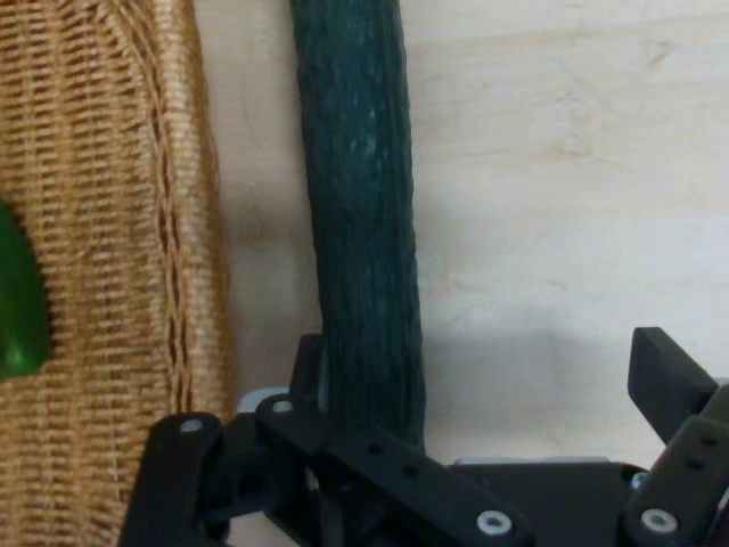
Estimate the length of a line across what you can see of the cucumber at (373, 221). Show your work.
Physical span ≈ 3.2 cm
Edges: (313, 227), (411, 218)
Apparent span = √((411 - 313)² + (227 - 218)²) = 98 px
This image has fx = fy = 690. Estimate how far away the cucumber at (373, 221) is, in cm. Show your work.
Distance from the camera = focal length × physical span / apparent span = 690 × 3.2 / 98 = 22.5 cm
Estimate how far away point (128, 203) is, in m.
0.25
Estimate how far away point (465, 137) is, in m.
0.25
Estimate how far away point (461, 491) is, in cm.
10.1
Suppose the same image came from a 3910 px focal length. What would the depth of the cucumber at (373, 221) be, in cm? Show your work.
Distance from the camera = focal length × physical span / apparent span = 3910 × 3.2 / 98 = 127.7 cm
